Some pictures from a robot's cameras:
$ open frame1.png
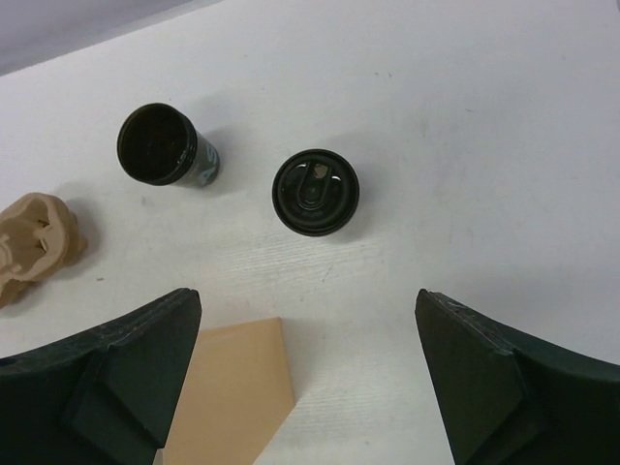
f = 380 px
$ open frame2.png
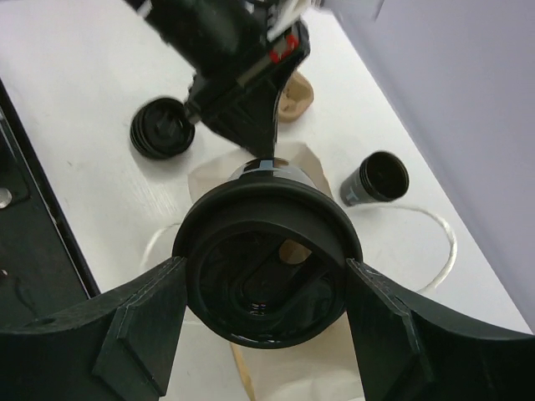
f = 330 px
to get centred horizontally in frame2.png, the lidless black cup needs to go left.
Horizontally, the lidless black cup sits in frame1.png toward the left.
